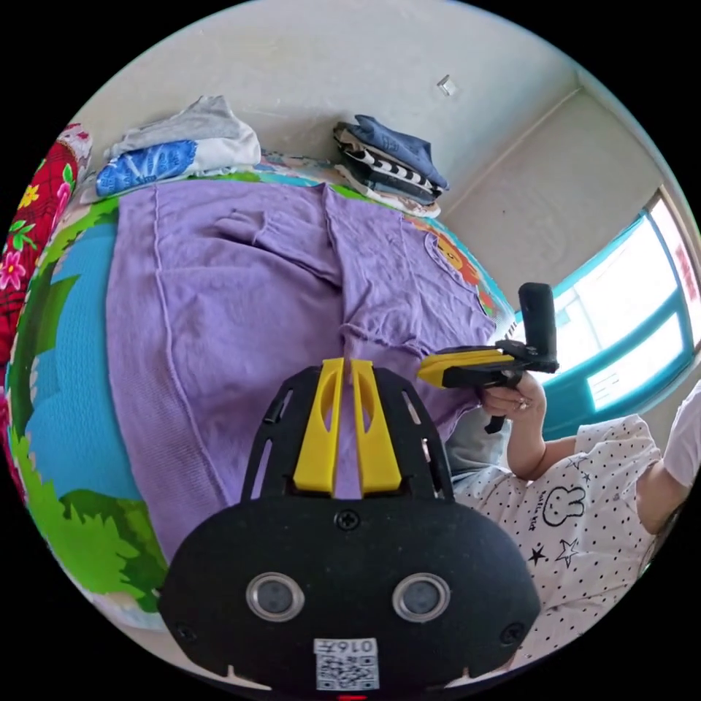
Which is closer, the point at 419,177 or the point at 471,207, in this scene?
the point at 419,177

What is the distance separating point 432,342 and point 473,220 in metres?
2.089

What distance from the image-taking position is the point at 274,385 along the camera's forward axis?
19.5 centimetres

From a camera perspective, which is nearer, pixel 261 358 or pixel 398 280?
pixel 261 358

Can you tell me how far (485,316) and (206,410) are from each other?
2.070 ft

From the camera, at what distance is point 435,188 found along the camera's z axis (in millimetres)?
680

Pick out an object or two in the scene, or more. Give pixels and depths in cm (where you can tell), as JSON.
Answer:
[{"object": "cartoon-printed play mat", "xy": [66, 380]}, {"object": "purple long sleeve", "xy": [241, 307], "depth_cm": 21.3}]

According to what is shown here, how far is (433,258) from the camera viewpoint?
1.850ft

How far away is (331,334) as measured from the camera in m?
0.257

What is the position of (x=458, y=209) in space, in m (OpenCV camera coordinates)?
(1.070, -1.503, 1.633)

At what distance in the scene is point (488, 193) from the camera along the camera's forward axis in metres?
1.343

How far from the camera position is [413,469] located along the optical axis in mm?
63

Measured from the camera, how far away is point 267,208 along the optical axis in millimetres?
331

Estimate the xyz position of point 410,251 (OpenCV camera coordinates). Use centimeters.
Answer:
(15.5, -28.9, 51.6)

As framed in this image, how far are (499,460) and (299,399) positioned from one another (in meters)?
0.734

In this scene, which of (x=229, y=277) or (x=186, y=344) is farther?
(x=229, y=277)

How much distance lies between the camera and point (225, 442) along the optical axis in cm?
14.8

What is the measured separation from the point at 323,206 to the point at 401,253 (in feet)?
0.761
